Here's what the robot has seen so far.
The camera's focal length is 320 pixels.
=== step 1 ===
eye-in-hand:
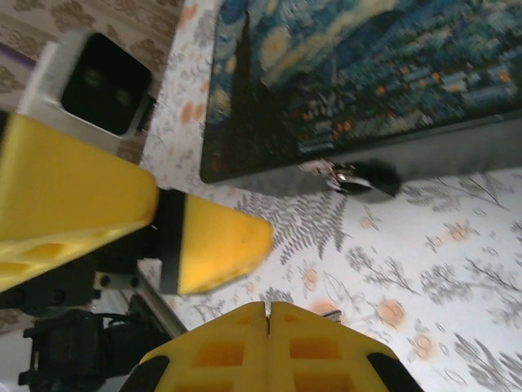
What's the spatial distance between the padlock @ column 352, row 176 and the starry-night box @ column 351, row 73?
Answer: about 0.06 m
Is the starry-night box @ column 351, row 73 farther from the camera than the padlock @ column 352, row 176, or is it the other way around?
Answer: the padlock
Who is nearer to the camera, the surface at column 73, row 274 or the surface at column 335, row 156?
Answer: the surface at column 73, row 274
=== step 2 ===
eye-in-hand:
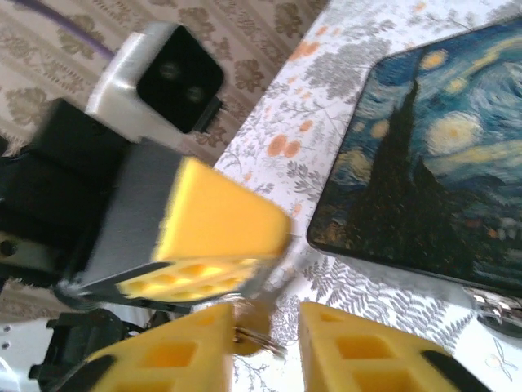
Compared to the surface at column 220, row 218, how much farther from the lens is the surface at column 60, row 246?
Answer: about 0.03 m
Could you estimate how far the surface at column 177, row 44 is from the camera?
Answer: about 0.15 m
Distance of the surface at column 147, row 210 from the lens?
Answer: about 0.10 m
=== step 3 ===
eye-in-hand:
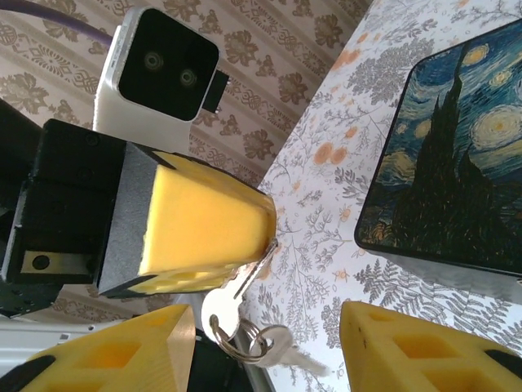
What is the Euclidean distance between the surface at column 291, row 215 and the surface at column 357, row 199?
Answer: about 0.13 m
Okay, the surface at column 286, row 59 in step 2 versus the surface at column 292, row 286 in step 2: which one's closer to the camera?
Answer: the surface at column 292, row 286 in step 2
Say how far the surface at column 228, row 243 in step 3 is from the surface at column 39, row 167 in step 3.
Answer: about 0.08 m
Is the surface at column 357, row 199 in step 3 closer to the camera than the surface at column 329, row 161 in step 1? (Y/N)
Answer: N
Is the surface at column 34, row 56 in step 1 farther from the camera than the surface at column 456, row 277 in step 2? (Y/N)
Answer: Y
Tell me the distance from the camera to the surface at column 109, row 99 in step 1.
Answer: about 0.16 m
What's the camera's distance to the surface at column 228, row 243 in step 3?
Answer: about 0.09 m
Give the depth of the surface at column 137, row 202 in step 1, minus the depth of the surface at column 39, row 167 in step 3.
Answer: -0.04 m
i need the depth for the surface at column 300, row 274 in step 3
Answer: about 0.41 m
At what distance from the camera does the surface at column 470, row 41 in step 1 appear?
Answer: about 0.13 m
